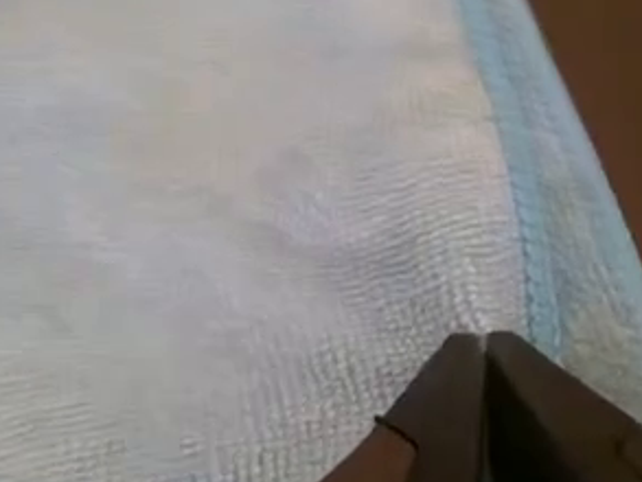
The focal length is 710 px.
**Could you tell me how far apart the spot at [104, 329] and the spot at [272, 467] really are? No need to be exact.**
~39 millimetres.

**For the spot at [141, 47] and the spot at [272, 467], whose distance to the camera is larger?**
The spot at [141, 47].

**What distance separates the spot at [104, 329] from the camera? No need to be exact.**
~130 millimetres.

